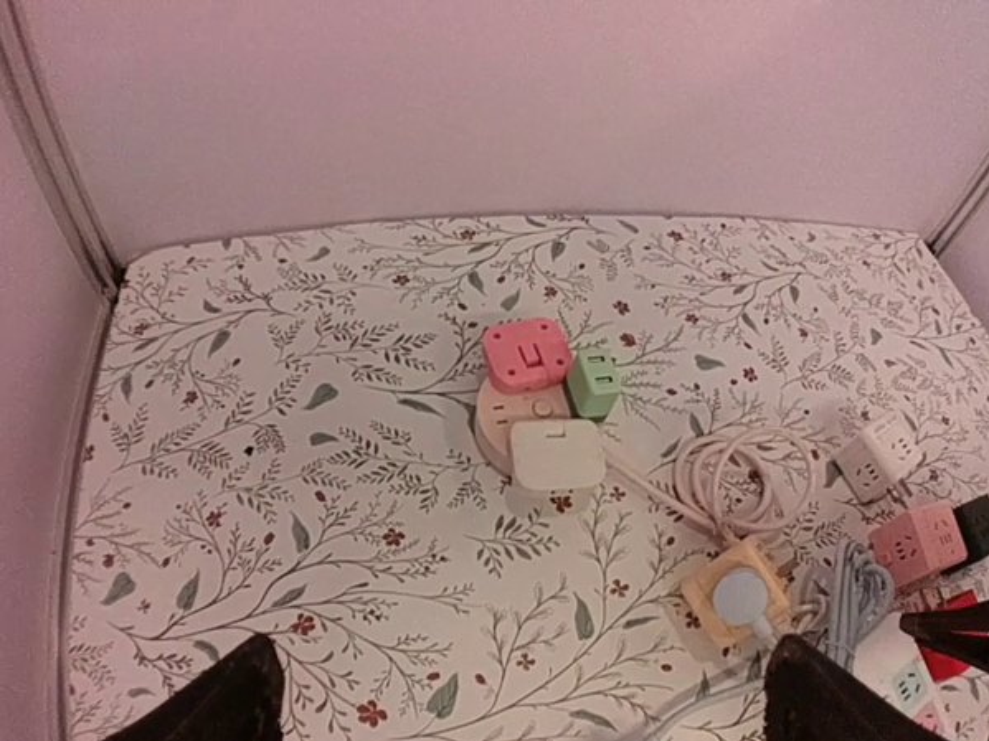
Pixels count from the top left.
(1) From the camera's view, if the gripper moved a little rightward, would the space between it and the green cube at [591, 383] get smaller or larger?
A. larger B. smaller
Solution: B
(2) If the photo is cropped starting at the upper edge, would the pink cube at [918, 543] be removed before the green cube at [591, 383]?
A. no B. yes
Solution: A
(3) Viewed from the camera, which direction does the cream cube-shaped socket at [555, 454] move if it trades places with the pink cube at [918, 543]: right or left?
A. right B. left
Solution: A
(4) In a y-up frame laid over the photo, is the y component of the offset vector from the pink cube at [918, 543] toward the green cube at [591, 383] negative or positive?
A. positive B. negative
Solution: A
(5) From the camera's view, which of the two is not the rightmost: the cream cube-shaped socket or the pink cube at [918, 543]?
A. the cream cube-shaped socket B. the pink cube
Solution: A
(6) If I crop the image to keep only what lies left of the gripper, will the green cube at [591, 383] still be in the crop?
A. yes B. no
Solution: B
